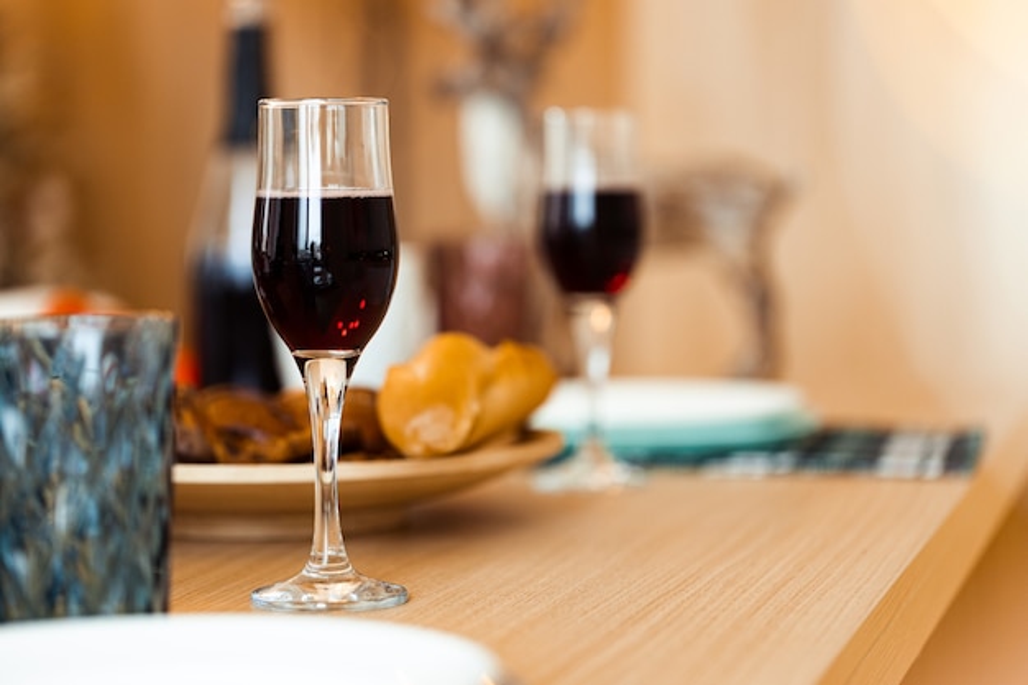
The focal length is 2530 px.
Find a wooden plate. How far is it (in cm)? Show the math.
Position in the image: (357, 487)
Edge pixels: (176, 513), (560, 447)
Span in pixels = √((560 − 176)² + (513 − 447)²) = 390 px
Real span ≈ 17.2 cm
Depth = focal length × real span ÷ span in pixels = 2530 × 17.2 ÷ 390 = 111.6 cm
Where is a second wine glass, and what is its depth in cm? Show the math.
Position in the image: (325, 296)
Edge pixels: (325, 99), (330, 606)
Span in pixels = √((330 − 325)² + (606 − 99)²) = 507 px
Real span ≈ 19.9 cm
Depth = focal length × real span ÷ span in pixels = 2530 × 19.9 ÷ 507 = 99.3 cm
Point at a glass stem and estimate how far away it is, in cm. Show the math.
Position in the image: (325, 460)
Edge pixels: (327, 357), (327, 577)
Span in pixels = 577 − 357 = 220 px
Real span ≈ 8.8 cm
Depth = focal length × real span ÷ span in pixels = 2530 × 8.8 ÷ 220 = 101.2 cm
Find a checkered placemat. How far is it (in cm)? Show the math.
Position in the image: (839, 455)
Edge pixels: (619, 455), (981, 449)
Span in pixels = √((981 − 619)² + (455 − 449)²) = 362 px
Real span ≈ 19.9 cm
Depth = focal length × real span ÷ span in pixels = 2530 × 19.9 ÷ 362 = 139.1 cm
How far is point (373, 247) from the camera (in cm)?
99.8
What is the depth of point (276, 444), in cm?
112.2
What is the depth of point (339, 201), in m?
0.991
